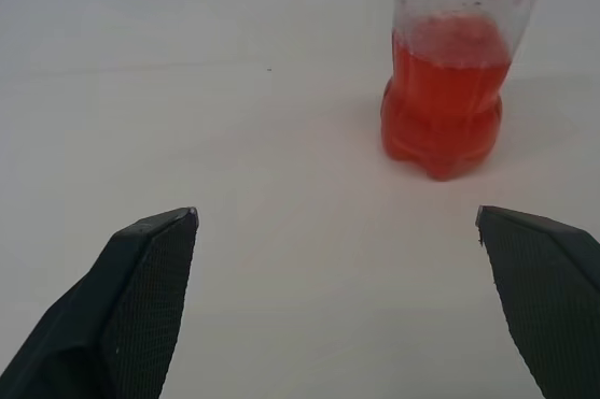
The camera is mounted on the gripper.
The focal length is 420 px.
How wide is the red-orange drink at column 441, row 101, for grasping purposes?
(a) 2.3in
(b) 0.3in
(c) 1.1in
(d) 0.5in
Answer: a
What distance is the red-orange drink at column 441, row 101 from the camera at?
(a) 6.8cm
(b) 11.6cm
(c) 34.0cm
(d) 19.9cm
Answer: d
